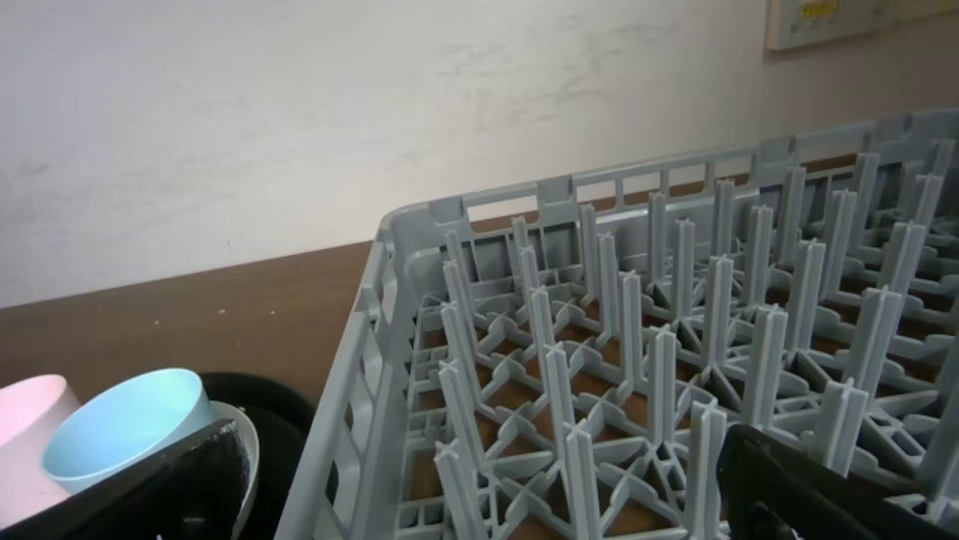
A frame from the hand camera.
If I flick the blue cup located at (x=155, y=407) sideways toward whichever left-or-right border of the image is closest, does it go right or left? Left.
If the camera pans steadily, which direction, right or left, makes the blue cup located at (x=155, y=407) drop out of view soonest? Right.
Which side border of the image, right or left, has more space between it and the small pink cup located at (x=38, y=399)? Right.
